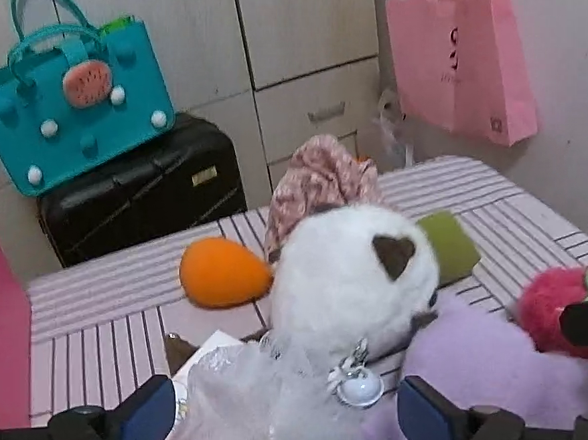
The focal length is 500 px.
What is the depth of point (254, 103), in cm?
105.3
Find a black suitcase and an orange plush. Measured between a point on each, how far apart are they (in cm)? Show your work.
Black suitcase: pixel (175, 182), depth ≈ 81.0 cm
Orange plush: pixel (223, 273), depth ≈ 27.6 cm
Gap across the image ≈ 20.4 cm
Depth gap = 81.0 − 27.6 = 53.4 cm
Straight-line distance = √(gap across the image² + depth gap²) = √(20.4² + 53.4²) = 57.2 cm
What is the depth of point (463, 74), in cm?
80.2
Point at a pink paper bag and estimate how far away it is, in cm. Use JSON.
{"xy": [453, 38], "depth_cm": 79.9}
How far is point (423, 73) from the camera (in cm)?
89.6
